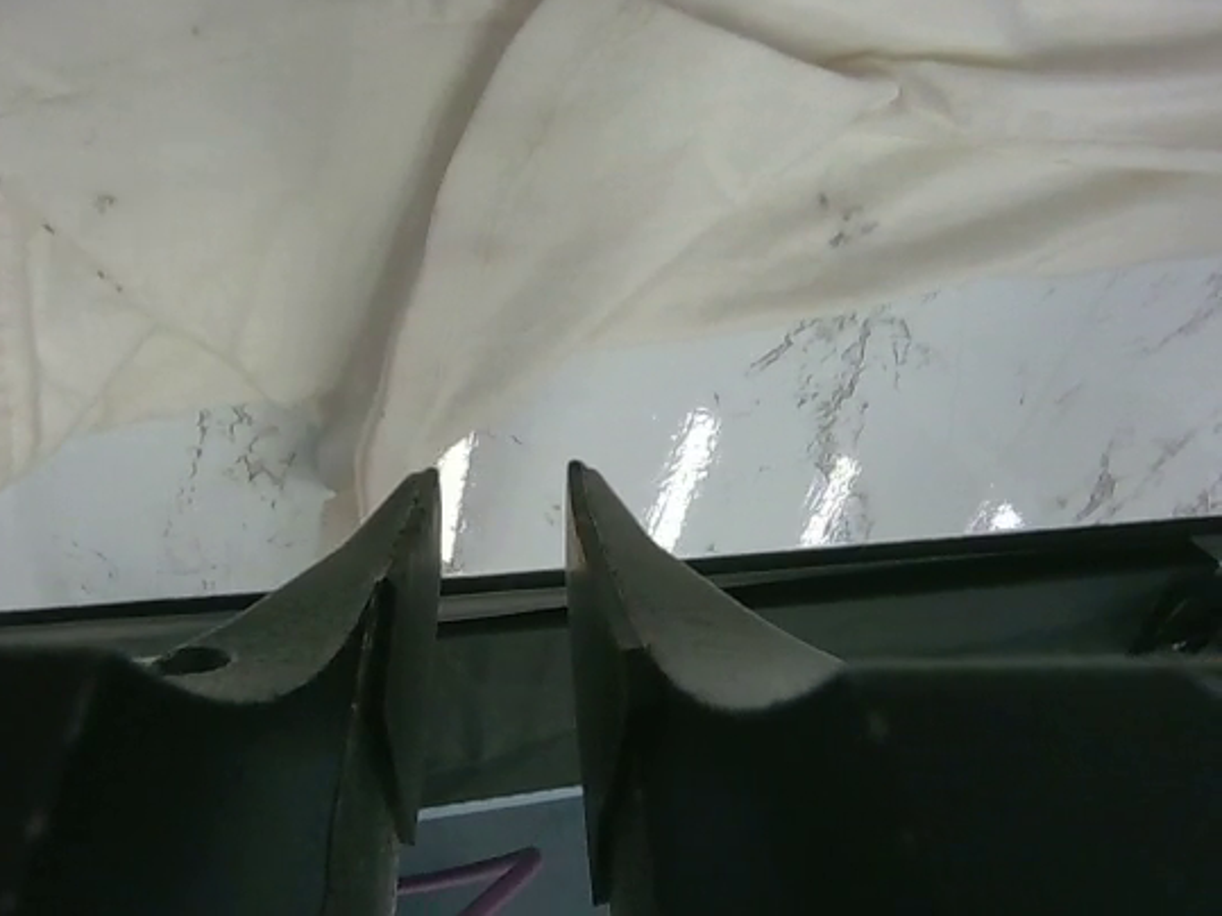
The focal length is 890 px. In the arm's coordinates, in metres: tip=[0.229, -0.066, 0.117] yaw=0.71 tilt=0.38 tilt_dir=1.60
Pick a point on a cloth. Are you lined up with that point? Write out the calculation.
Cloth: at (348, 123)
Where the gripper would land: (401, 222)
Error right in the picture ≈ -0.011 m
Error up in the picture ≈ 0.028 m
Picture right, in the arm's axes = (cos(yaw), sin(yaw)) = (cos(0.71), sin(0.71)) = (0.758, 0.652)
Picture up, in the arm's axes = (-sin(yaw), cos(yaw)) = (-0.652, 0.758)
Move = error right × picture right + error up × picture up = -0.011 × (0.758, 0.652) + 0.028 × (-0.652, 0.758) = (-0.027, 0.014) m
New position = tip + move = (0.229, -0.066) + (-0.027, 0.014) = (0.202, -0.052) m
Length of the move = √((-0.027)² + 0.014²) = 0.030 m
Lined up (within 0.02 m)? 0.030 ≥ 0.02, so no
